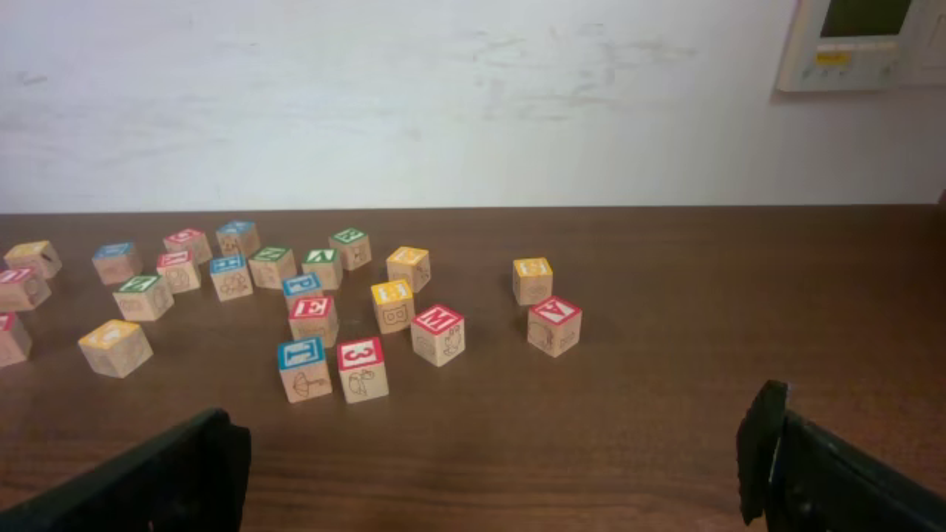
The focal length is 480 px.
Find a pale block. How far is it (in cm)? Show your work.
Position in the image: (553, 315)
Opposite edges: (529, 313), (578, 338)
Size in pixels = sqrt((578 - 529)^2 + (338 - 313)^2) = 55 px
True size: about 4.3 cm
Distance = focal length * true size / size in pixels = 480 * 4.3 / 55 = 37.5 cm
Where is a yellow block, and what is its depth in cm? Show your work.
Position in the image: (392, 293)
Opposite edges: (374, 296), (409, 288)
Size in pixels = sqrt((409 - 374)^2 + (296 - 288)^2) = 36 px
True size: about 2.9 cm
Distance = focal length * true size / size in pixels = 480 * 2.9 / 36 = 38.7 cm
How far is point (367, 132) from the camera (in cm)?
58.4
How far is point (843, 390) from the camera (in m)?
0.331
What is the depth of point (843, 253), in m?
0.498
